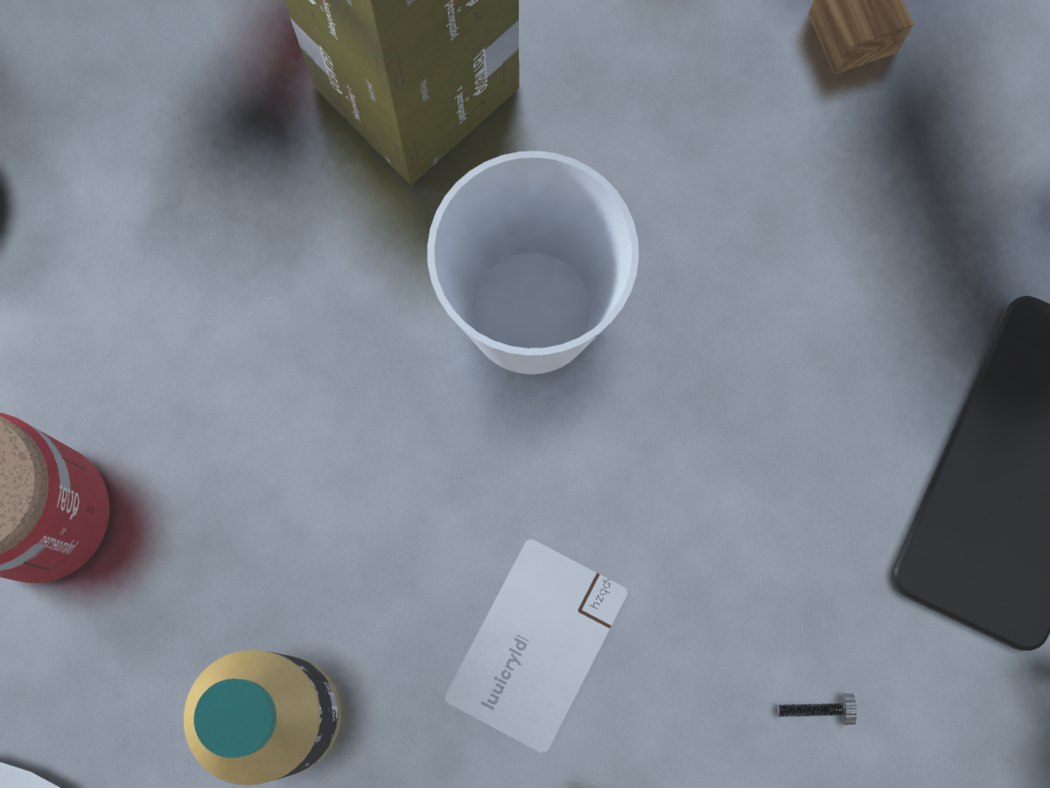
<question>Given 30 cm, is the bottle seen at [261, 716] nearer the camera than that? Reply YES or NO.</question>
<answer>NO</answer>
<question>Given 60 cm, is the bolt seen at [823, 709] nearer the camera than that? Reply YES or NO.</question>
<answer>NO</answer>
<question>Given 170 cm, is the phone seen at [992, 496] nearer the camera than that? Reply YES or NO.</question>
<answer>YES</answer>
